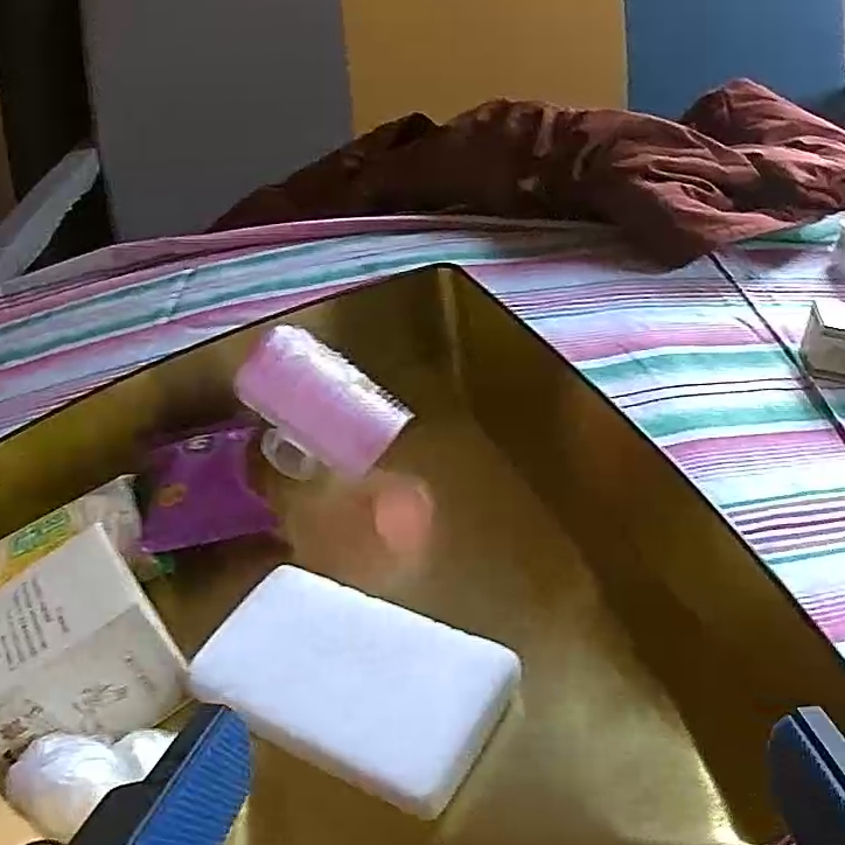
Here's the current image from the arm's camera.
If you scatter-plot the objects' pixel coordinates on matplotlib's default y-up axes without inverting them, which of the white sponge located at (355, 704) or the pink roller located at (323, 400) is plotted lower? the pink roller
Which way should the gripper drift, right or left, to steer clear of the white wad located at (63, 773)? right
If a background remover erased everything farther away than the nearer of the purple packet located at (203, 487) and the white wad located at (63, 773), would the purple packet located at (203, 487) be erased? yes
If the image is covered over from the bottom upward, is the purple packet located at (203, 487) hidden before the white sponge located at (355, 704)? no
